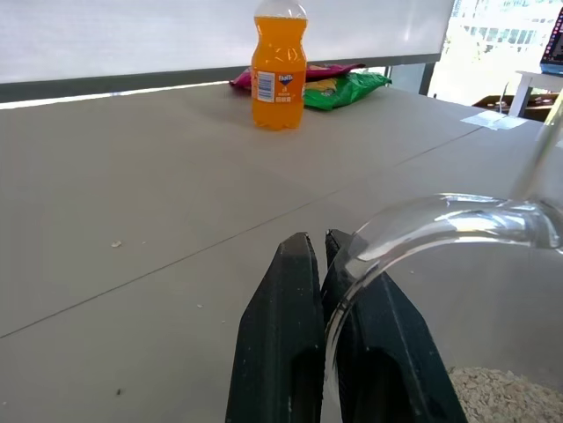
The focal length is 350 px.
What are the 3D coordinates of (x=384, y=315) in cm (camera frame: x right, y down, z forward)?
(1.9, 1.9, 6.5)

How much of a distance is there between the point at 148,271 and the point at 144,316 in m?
0.034

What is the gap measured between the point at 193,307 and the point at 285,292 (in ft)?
0.391

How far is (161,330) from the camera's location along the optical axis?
160 mm

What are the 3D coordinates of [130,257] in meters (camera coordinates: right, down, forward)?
(-0.090, 0.026, 0.205)

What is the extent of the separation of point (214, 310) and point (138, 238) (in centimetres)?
8.3

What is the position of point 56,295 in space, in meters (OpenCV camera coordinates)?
(-0.116, 0.042, 0.176)

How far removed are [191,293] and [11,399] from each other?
81mm

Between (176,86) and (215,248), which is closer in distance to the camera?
(215,248)

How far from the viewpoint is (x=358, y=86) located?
55.7 centimetres

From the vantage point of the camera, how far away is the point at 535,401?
0.144 meters

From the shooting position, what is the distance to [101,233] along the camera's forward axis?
0.734 feet

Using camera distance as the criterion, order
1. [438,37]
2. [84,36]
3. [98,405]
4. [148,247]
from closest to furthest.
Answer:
[98,405], [148,247], [84,36], [438,37]

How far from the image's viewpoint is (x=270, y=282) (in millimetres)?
71

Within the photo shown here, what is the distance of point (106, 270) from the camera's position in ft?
0.636

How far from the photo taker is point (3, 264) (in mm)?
193

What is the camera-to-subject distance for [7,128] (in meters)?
0.375

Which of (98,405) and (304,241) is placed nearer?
(304,241)

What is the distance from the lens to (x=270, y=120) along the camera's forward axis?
0.415m

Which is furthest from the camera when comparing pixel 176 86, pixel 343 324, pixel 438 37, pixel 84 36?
pixel 438 37

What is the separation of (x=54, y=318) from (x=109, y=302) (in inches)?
0.97

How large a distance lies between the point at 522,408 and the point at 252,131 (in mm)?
352

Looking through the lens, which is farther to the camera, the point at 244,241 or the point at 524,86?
the point at 524,86
